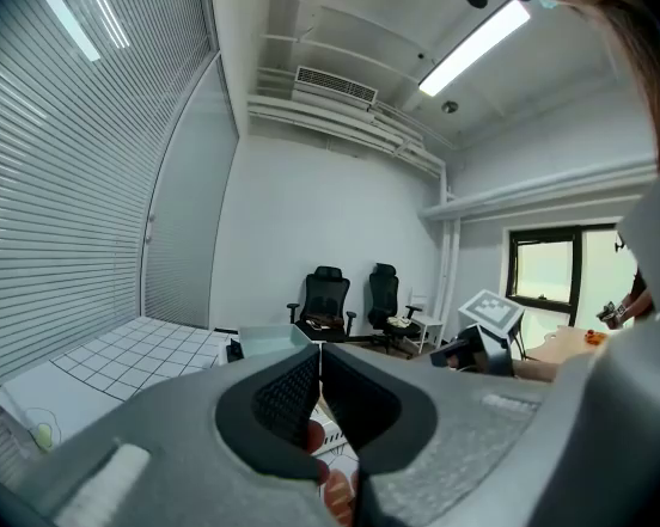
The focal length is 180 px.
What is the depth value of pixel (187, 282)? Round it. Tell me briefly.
I'd say 1.1 m.

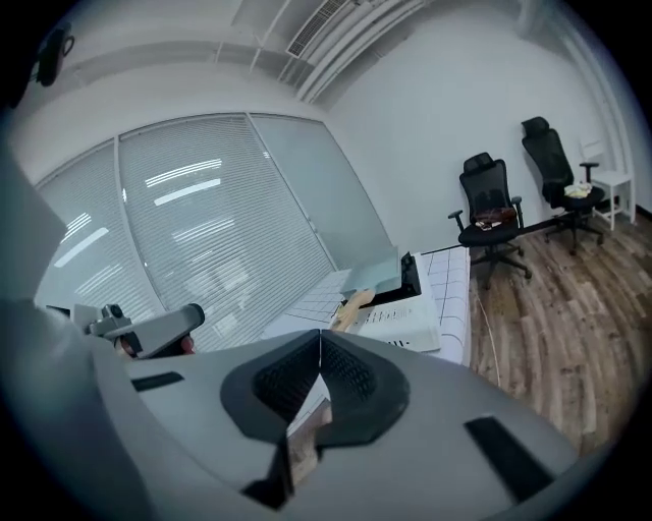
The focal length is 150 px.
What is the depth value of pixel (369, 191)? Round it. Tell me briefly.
I'd say 1.9 m.

